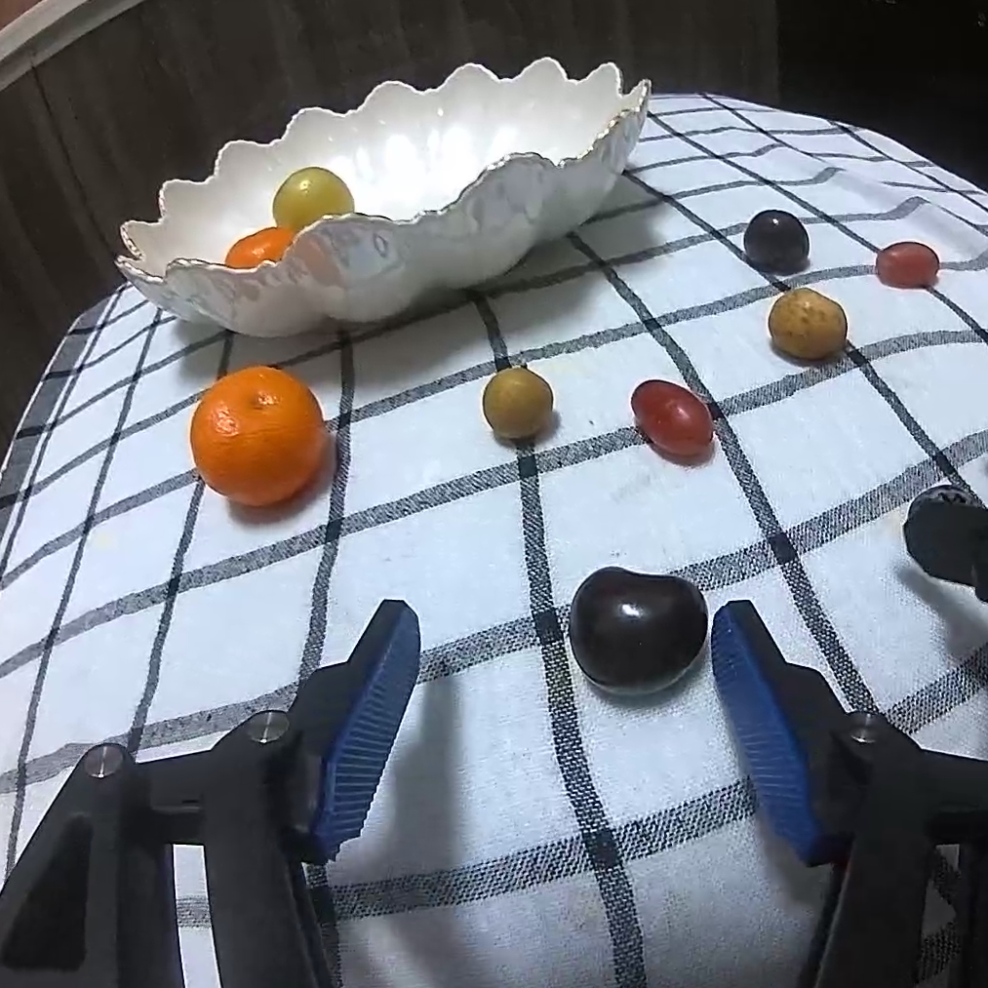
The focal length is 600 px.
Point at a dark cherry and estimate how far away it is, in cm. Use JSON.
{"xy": [639, 628], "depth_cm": 11.3}
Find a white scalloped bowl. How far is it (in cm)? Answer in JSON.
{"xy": [416, 175], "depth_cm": 36.4}
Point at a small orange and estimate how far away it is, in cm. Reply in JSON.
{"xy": [259, 434], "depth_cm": 16.3}
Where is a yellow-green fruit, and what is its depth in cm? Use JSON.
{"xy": [308, 197], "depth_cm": 28.0}
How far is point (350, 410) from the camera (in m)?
0.212
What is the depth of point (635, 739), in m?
0.116
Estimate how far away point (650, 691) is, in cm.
11.6
